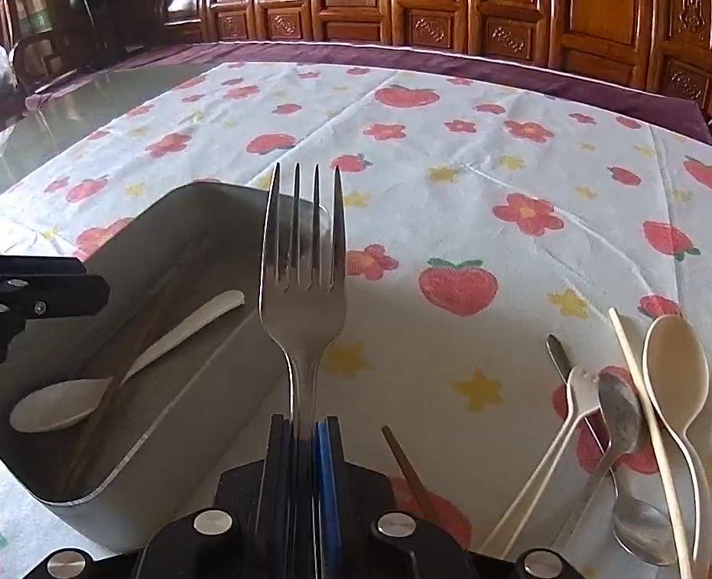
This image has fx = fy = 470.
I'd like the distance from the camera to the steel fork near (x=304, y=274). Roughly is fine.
146 millimetres
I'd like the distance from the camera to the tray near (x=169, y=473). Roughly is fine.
172 millimetres
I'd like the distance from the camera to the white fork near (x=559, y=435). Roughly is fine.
194 millimetres
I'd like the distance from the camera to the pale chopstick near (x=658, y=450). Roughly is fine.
181 millimetres
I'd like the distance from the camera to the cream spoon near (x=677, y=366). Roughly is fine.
210 millimetres
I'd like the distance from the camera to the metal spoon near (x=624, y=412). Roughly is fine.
195 millimetres
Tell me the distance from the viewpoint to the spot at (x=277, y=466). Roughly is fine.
97 millimetres
